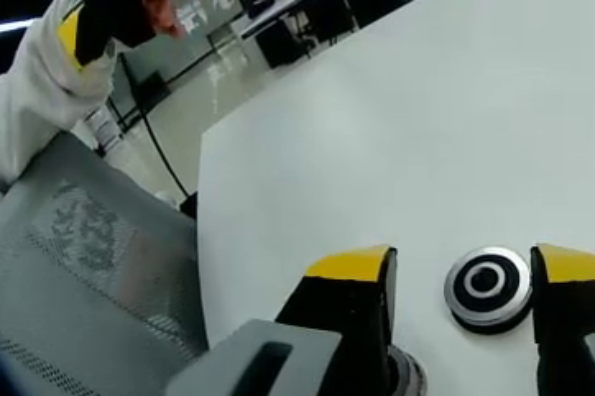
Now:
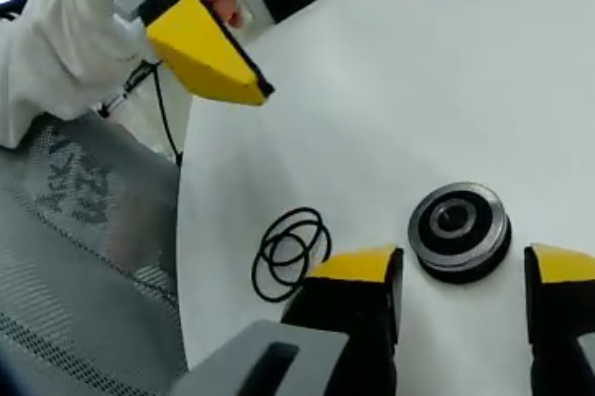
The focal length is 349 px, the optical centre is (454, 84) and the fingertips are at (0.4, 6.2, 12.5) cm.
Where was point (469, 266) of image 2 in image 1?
[499, 321]
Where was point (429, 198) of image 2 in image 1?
[463, 259]
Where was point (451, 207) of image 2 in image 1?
[483, 270]
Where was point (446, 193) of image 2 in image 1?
[478, 255]
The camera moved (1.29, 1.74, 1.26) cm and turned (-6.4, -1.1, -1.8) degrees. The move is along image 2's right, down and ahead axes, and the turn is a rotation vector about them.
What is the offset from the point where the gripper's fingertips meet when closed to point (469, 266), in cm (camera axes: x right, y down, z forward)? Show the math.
Same point in image 1: (499, 321)
Lens distortion: too large to triangulate
Estimated depth ≈ 11.9 cm
Right of the camera ≈ 0.6 cm
Down from the camera ≈ 6.9 cm
Offset = (right, down, depth) - fingertips = (0.6, 6.9, 11.9) - (0.4, 6.2, 12.5) = (0.2, 0.7, -0.6) cm
Between the fingers? yes
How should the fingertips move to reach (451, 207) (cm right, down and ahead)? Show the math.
Same point in image 1: (483, 270)
Lens distortion: too large to triangulate
Estimated depth ≈ 13.7 cm
Right of the camera ≈ -0.1 cm
Down from the camera ≈ 5.1 cm
Offset = (right, down, depth) - fingertips = (-0.1, 5.1, 13.7) - (0.4, 6.2, 12.5) = (-0.5, -1.1, 1.2) cm
Between the fingers? maybe
